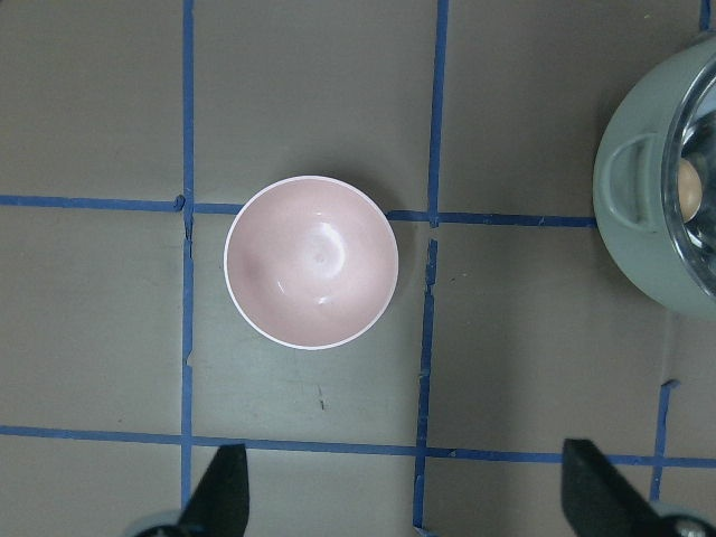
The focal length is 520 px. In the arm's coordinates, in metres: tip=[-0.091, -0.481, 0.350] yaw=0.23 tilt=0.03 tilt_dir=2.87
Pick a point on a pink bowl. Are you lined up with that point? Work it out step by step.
Pink bowl: at (311, 251)
Spot straight below the gripper: (384, 307)
Offset right in the image ≈ -0.070 m
Offset up in the image ≈ 0.045 m
Image right, in the arm's axes = (cos(yaw), sin(yaw)) = (cos(0.23), sin(0.23)) = (0.974, 0.228)
Image up, in the arm's axes = (-sin(yaw), cos(yaw)) = (-0.228, 0.974)
Move = offset right × image right + offset up × image up = -0.070 × (0.974, 0.228) + 0.045 × (-0.228, 0.974) = (-0.078, 0.028) m
Goal = tip + move = (-0.091, -0.481) + (-0.078, 0.028) = (-0.169, -0.453) m
Distance to move = √((-0.078)² + 0.028²) = 0.083 m
Lined up (within 0.02 m)? 0.083 ≥ 0.02, so no
